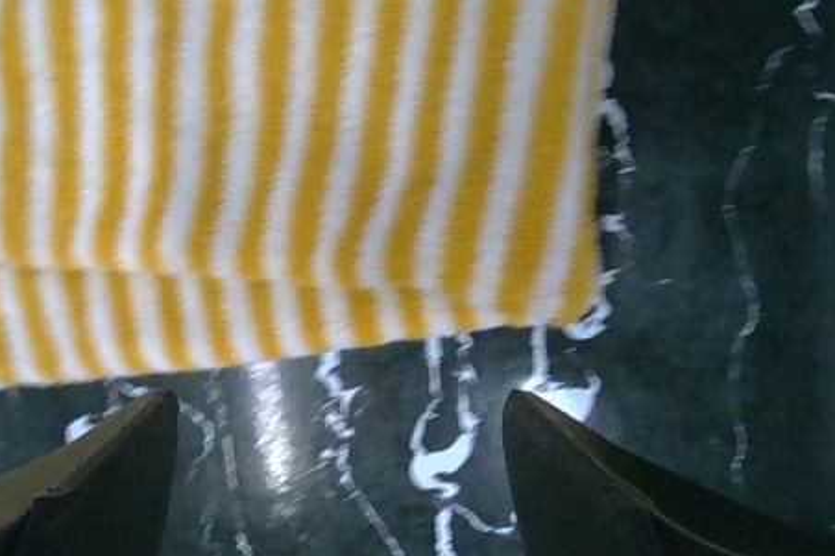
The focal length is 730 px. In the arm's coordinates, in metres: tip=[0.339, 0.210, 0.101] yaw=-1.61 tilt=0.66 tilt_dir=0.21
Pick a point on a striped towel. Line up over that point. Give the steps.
Striped towel: pixel (91, 122)
Where the gripper would land: (389, 324)
Offset right in the image ≈ -0.088 m
Offset up in the image ≈ 0.061 m
Image right, in the arm's axes = (cos(yaw), sin(yaw)) = (cos(-1.61), sin(-1.61)) = (-0.039, -0.999)
Image up, in the arm's axes = (-sin(yaw), cos(yaw)) = (0.999, -0.039)
Move = offset right × image right + offset up × image up = -0.088 × (-0.039, -0.999) + 0.061 × (0.999, -0.039) = (0.064, 0.086) m
Goal = tip + move = (0.339, 0.210) + (0.064, 0.086) = (0.403, 0.296) m
Distance to move = √(0.064² + 0.086²) = 0.107 m
Lined up before the move (within 0.02 m)? 0.107 ≥ 0.02, so no
